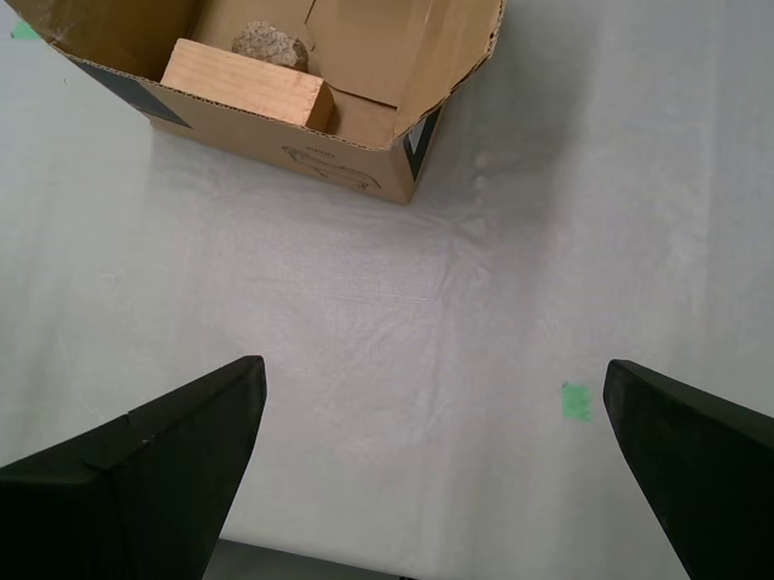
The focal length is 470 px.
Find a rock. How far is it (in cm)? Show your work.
Location: (271, 45)
Edges: (240, 34), (307, 53)
Size in the image = √((307 - 240)² + (53 - 34)²) = 70 px
True size ≈ 5.1 cm
Depth = focal length × true size / size in the image = 470 × 5.1 / 70 = 34.2 cm
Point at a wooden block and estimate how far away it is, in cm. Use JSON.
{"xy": [248, 86], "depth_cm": 30.3}
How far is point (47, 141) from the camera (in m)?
0.369
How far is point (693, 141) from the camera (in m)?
0.310
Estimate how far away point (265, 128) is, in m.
0.261
